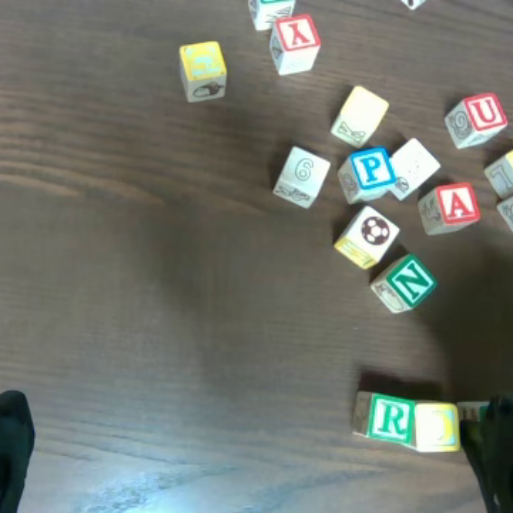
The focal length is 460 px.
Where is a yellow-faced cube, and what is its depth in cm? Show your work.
Location: (203, 70)
Edges: (198, 43), (208, 99)
Apparent size = √((208 − 198)² + (99 − 43)²) = 57 px
True size ≈ 4.1 cm
Distance from the camera = focal length × true size ÷ apparent size = 460 × 4.1 ÷ 57 = 33.1 cm
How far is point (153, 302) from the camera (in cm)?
32.7
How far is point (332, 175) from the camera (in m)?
0.366
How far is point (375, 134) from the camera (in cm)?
38.0
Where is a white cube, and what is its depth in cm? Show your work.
Location: (304, 171)
Edges: (291, 201), (313, 153)
Apparent size = √((313 − 291)² + (201 − 153)²) = 53 px
True size ≈ 3.8 cm
Distance from the camera = focal length × true size ÷ apparent size = 460 × 3.8 ÷ 53 = 33.0 cm
